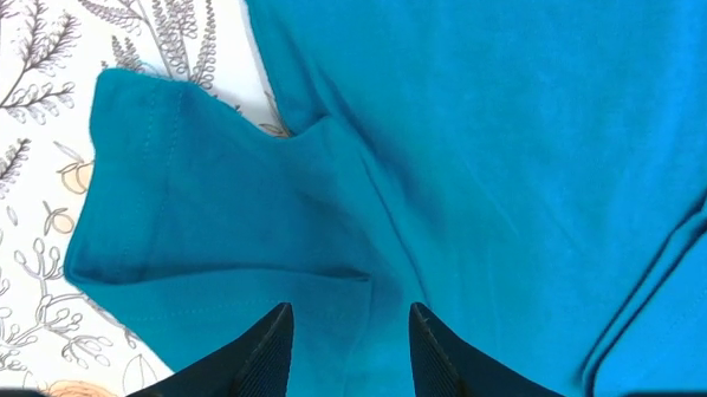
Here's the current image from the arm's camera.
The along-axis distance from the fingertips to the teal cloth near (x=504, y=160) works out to 0.028 m.
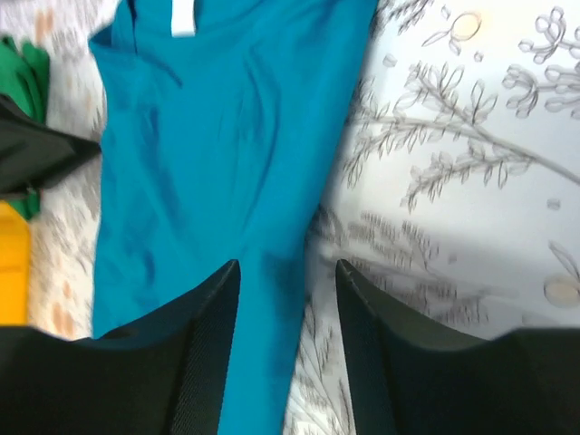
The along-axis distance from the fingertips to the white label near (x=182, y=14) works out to 0.155 m.
